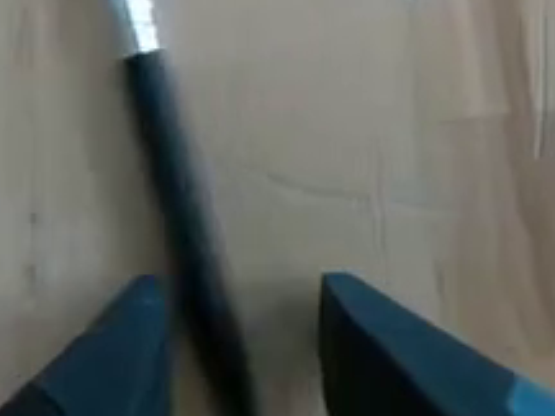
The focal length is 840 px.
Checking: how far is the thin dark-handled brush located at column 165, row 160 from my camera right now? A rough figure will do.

around 102 mm

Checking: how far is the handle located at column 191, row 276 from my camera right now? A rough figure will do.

around 102 mm

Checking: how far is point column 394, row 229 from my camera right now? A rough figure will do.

around 106 mm

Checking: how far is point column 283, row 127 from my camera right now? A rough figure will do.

around 105 mm

